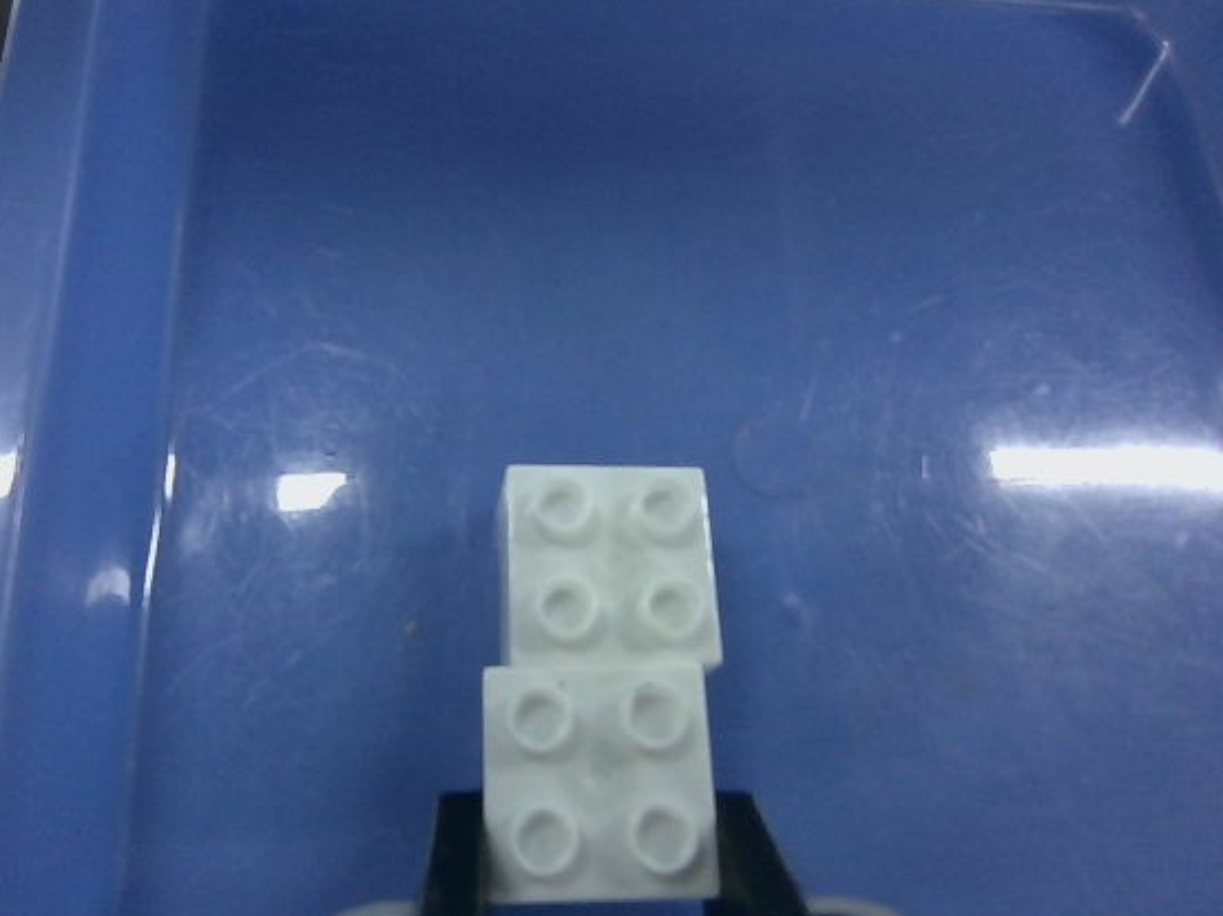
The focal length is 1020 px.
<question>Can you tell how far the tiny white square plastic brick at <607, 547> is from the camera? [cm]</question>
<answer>Roughly 15.8 cm from the viewpoint.</answer>
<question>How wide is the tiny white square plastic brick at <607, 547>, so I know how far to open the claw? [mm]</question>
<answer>The tiny white square plastic brick at <607, 547>: about 32 mm.</answer>
